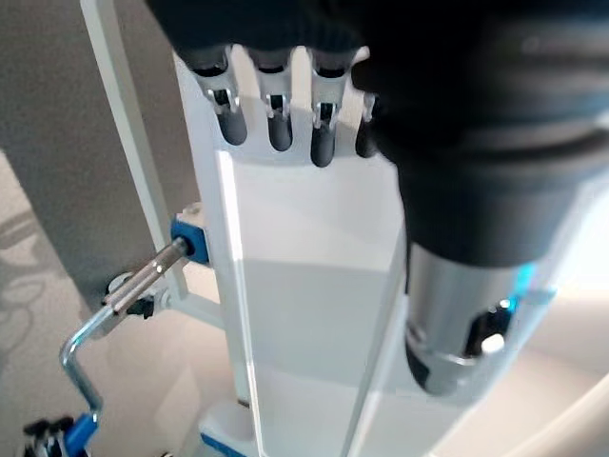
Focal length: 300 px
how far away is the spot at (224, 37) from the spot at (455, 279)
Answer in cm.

7.8 cm

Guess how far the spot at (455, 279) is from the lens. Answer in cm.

6.4 cm

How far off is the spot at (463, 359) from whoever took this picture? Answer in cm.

7.7 cm

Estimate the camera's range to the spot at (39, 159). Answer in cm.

49.7 cm

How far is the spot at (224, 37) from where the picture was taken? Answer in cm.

7.2 cm

